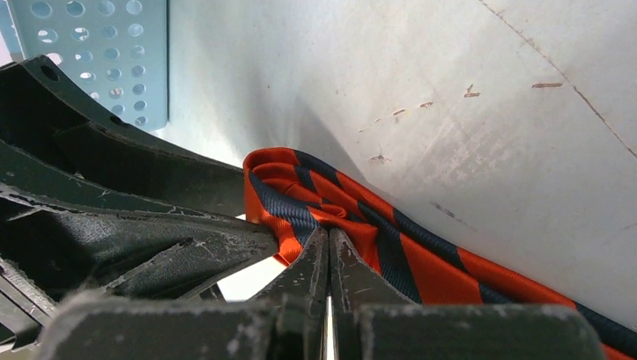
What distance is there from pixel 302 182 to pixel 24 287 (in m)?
0.106

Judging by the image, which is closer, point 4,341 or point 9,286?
point 9,286

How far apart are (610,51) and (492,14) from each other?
0.028 m

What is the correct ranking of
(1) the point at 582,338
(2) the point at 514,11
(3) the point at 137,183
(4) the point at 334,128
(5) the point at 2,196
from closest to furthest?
(1) the point at 582,338 < (2) the point at 514,11 < (5) the point at 2,196 < (4) the point at 334,128 < (3) the point at 137,183

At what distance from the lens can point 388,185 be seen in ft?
0.448

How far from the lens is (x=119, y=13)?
0.232 metres

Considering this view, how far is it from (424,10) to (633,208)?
0.072 m

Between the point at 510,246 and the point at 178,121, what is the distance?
0.261 meters

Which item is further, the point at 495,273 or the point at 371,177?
the point at 371,177

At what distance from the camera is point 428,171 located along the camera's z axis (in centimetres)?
12.1

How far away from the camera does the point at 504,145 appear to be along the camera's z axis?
3.88 inches

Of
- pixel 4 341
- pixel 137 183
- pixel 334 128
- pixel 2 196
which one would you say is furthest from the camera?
pixel 4 341

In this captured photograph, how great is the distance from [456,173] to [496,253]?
2.6cm

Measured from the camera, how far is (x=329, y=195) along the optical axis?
0.155 m

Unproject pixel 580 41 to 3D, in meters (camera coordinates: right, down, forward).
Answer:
(0.056, -0.030, 0.079)

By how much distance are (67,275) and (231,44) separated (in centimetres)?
13.0

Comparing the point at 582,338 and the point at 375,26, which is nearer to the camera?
the point at 582,338

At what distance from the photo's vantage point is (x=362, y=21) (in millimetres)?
126

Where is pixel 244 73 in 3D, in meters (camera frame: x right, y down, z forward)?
(-0.038, -0.055, 0.197)

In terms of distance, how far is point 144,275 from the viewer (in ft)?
0.495

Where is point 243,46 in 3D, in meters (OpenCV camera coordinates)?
(-0.037, -0.066, 0.191)

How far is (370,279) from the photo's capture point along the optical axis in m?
0.090

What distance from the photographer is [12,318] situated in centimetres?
14.3
